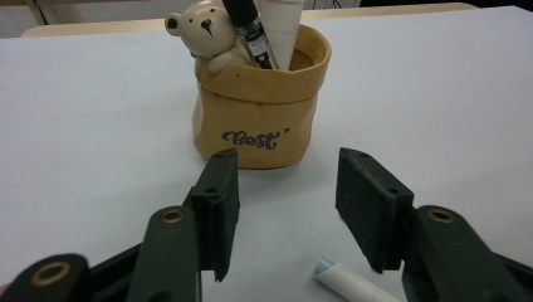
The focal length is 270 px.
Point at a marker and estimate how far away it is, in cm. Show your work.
Position in the image: (250, 29)
Edge pixels: (242, 38), (263, 28)
Size in the image = √((263 − 242)² + (38 − 28)²) = 23 px
Physical size ≈ 1.1 cm
Depth = focal length × physical size / size in the image = 270 × 1.1 / 23 = 12.9 cm
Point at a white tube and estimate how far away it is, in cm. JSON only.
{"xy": [352, 286], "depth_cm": 13.6}
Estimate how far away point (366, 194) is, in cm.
8.5
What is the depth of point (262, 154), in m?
0.171
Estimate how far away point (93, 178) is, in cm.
17.7
